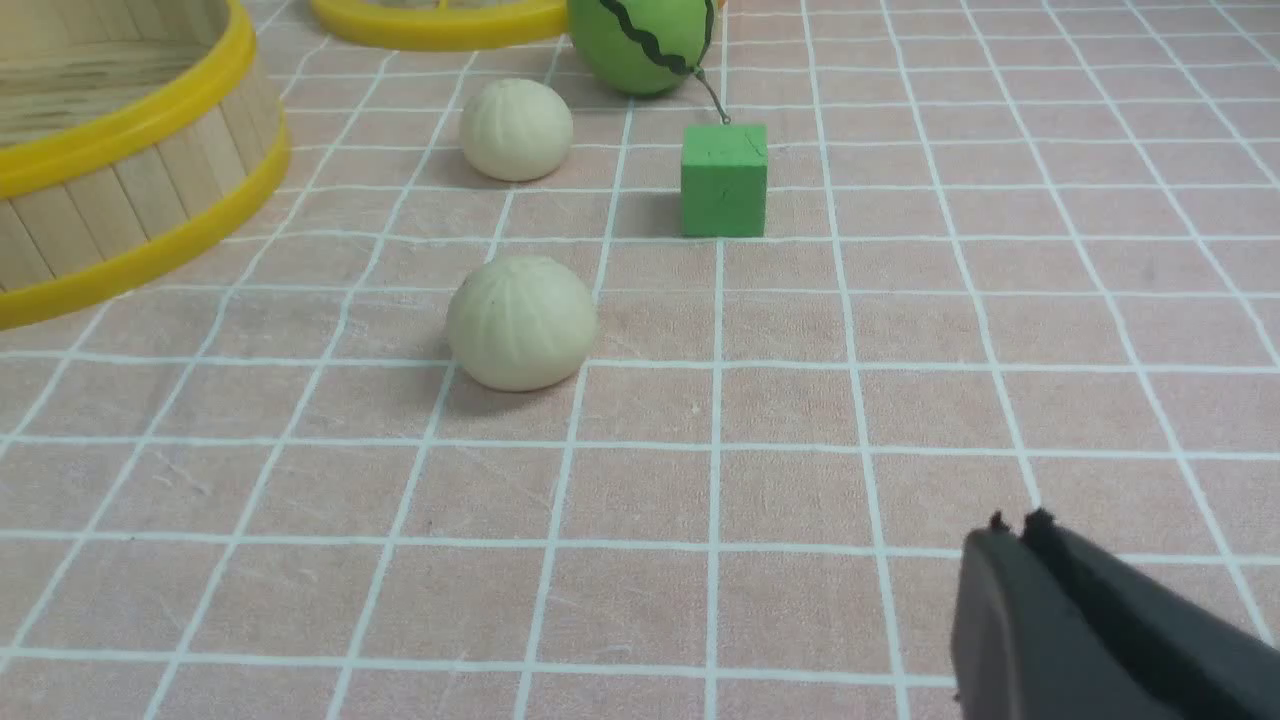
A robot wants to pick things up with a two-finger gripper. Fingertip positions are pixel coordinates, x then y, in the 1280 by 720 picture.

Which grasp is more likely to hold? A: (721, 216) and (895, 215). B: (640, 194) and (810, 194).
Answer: B

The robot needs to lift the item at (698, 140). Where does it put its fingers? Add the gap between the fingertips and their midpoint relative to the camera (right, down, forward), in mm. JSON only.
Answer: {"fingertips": [[659, 197], [790, 199]], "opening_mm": 58, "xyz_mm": [29, -80, 405]}

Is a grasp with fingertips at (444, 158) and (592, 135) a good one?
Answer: Yes

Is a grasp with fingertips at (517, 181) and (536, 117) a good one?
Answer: Yes

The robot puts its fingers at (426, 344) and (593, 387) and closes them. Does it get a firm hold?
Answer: Yes

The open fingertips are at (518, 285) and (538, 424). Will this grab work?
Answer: Yes

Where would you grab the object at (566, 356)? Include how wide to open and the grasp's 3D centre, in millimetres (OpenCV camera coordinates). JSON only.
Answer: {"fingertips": [[426, 376], [623, 316]], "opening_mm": 76, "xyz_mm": [-48, -12, 335]}

